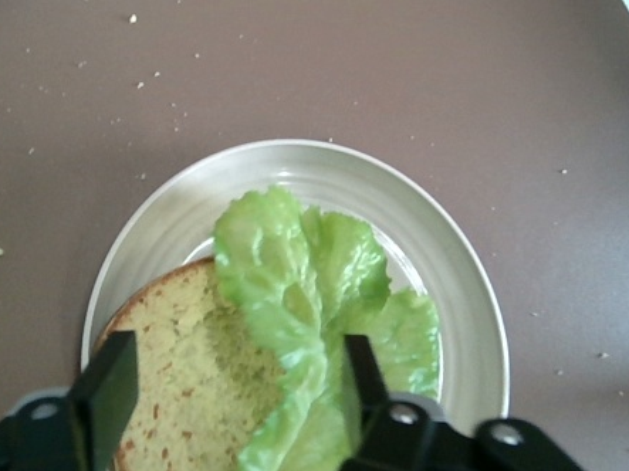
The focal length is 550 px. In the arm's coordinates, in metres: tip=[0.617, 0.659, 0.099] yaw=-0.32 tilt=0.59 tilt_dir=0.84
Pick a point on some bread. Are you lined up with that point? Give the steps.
Bread: pixel (210, 392)
Where the gripper would land: (210, 373)
Offset right in the picture ≈ -0.001 m
Offset up in the picture ≈ -0.008 m
Picture right, in the arm's axes = (cos(yaw), sin(yaw)) = (cos(-0.32), sin(-0.32)) = (0.949, -0.315)
Picture up, in the arm's axes = (-sin(yaw), cos(yaw)) = (0.315, 0.949)
Move = offset right × picture right + offset up × picture up = -0.001 × (0.949, -0.315) + (-0.008) × (0.315, 0.949) = (-0.003, -0.007) m
Goal = tip + move = (0.617, 0.659) + (-0.003, -0.007) = (0.614, 0.652) m
Distance to move = √((-0.003)² + (-0.007)²) = 0.008 m
Lined up (within 0.02 m)? 0.008 < 0.02, so yes
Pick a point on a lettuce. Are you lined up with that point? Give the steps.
Lettuce: pixel (301, 271)
Where the gripper would land: (210, 373)
Offset right in the picture ≈ 0.036 m
Offset up in the picture ≈ 0.040 m
Picture right, in the arm's axes = (cos(yaw), sin(yaw)) = (cos(-0.32), sin(-0.32)) = (0.949, -0.315)
Picture up, in the arm's axes = (-sin(yaw), cos(yaw)) = (0.315, 0.949)
Move = offset right × picture right + offset up × picture up = 0.036 × (0.949, -0.315) + 0.040 × (0.315, 0.949) = (0.047, 0.027) m
Goal = tip + move = (0.617, 0.659) + (0.047, 0.027) = (0.664, 0.686) m
Distance to move = √(0.047² + 0.027²) = 0.054 m
Lined up (within 0.02 m)? 0.054 ≥ 0.02, so no
